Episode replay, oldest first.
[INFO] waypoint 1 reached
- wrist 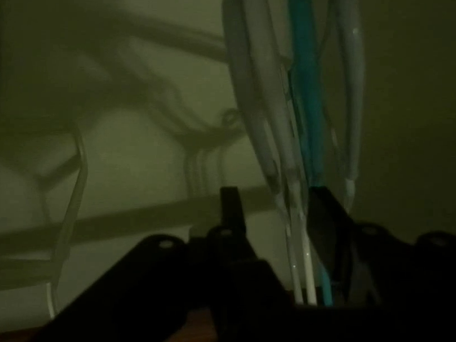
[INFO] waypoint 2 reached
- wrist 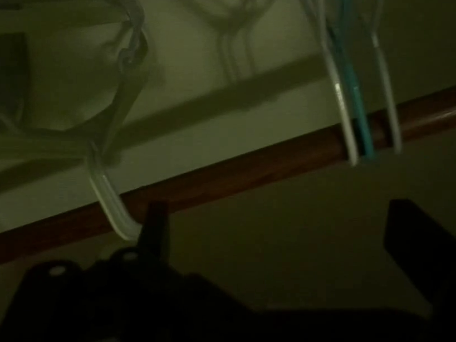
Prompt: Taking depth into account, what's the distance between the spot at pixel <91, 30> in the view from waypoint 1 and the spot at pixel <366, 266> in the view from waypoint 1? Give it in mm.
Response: 519mm.

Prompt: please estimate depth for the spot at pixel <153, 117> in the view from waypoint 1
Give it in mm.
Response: 558mm.

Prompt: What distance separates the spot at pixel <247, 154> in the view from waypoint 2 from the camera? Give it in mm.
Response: 371mm.

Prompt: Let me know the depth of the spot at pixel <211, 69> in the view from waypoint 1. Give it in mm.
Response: 546mm.

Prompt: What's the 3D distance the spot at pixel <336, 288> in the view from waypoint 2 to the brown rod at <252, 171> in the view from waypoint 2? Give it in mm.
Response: 493mm.

